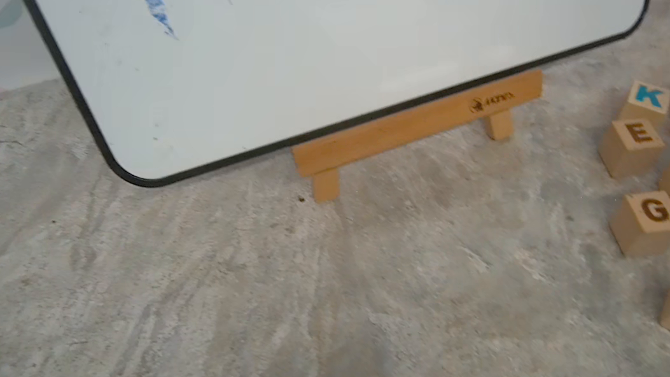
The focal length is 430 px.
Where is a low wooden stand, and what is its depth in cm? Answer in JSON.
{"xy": [488, 101], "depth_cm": 31.3}
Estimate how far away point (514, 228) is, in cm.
31.4
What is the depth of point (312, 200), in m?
0.332
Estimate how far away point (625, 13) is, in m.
0.350
